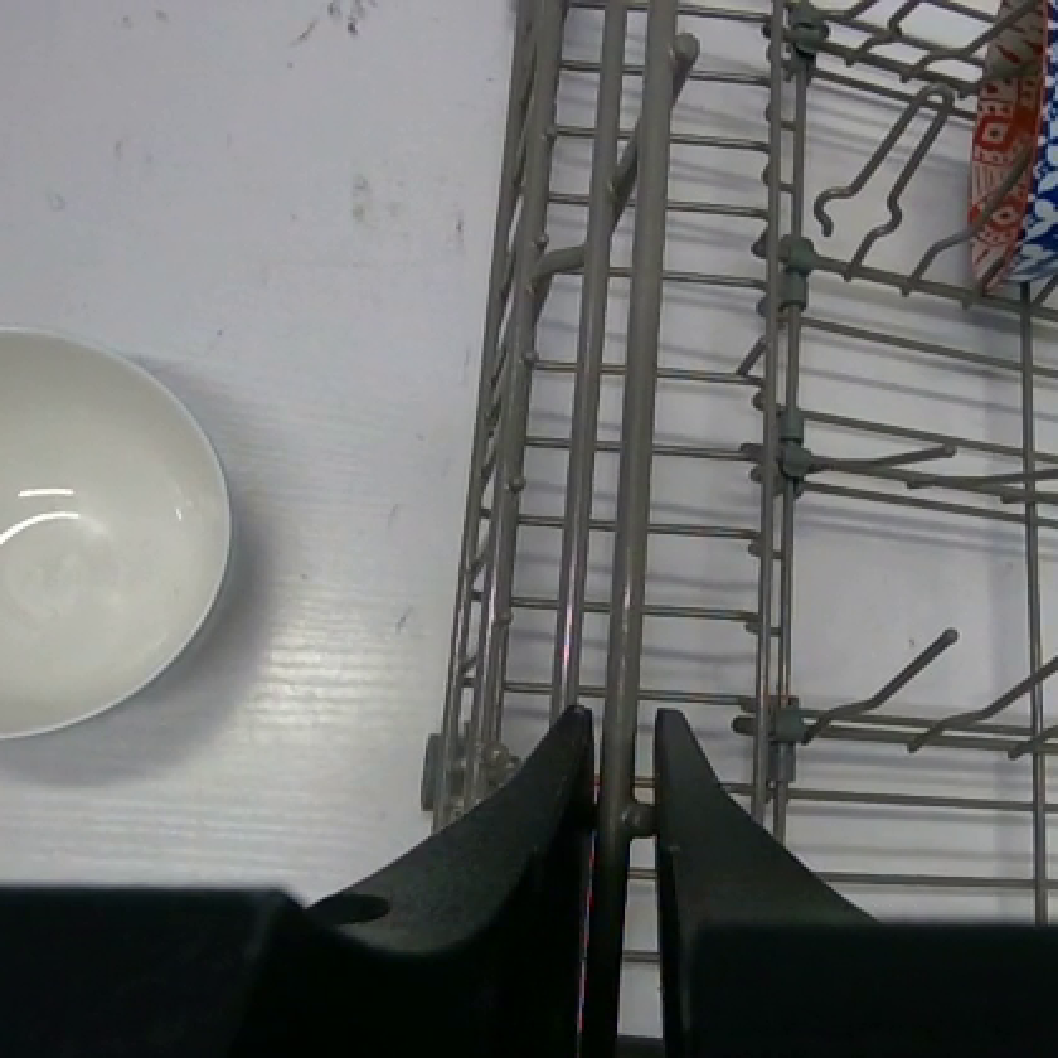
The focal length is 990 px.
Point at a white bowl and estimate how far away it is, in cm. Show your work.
Location: (28, 568)
Edges: (47, 333), (47, 731)
Size in pixels = 731 - 333 = 398 px
Actual size ≈ 11.8 cm
Depth = focal length · actual size / size in pixels = 990 · 11.8 / 398 = 29.4 cm
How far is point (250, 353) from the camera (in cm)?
35.9
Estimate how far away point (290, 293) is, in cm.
36.8
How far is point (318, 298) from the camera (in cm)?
37.0
